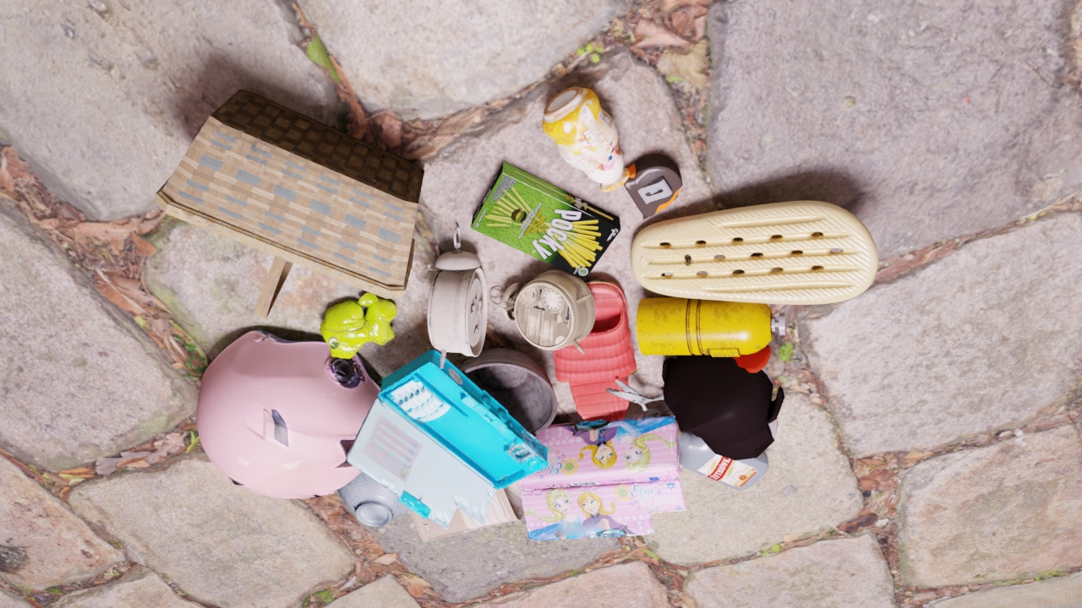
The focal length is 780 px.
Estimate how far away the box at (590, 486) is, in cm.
103.0
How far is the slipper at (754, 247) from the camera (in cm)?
86.0
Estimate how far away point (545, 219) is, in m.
0.86
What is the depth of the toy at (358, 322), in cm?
96.3
